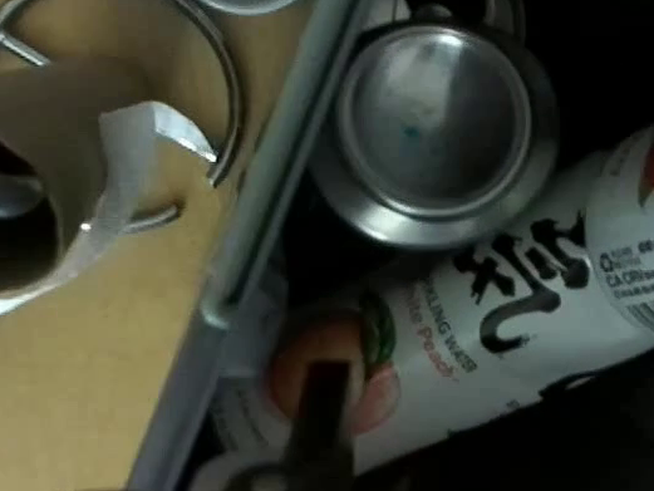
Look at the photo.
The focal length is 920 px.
Does the camera see pixel (255, 176) at a greater distance than pixel (374, 177)? -> nope
Taking depth into account, what's the distance between pixel (30, 387) and pixel (374, 177)? (Unit: centimeters) Digits only. -> 37.4
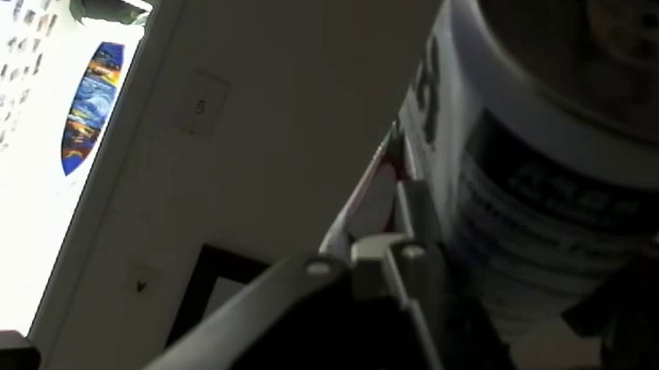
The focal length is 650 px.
Does the camera see pixel (484, 226) at a greater distance than pixel (224, 210)? -> nope
Taking depth into account, what's the distance between pixel (175, 75) and pixel (380, 92)? (Unit: centimeters) Digits only. -> 41.0
